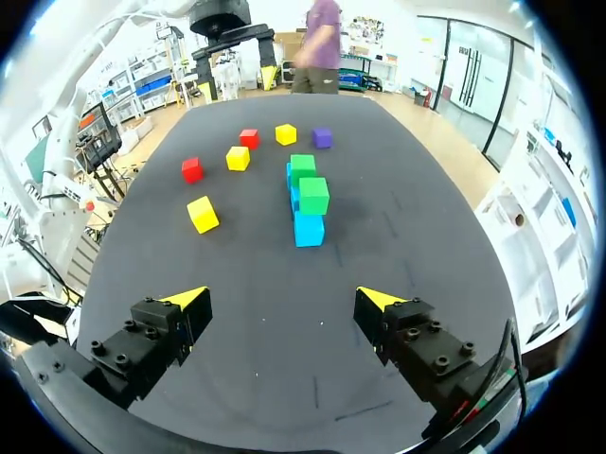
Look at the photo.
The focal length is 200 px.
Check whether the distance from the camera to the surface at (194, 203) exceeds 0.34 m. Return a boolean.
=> False
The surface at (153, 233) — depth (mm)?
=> Somewhere near 247 mm.
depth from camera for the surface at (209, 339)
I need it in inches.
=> Estimated at 6.4 in.
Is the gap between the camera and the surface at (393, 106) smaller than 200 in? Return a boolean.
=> True
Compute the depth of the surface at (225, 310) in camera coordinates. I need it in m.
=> About 0.184 m from the camera.
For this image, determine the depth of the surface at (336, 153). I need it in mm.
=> Looks like 354 mm.
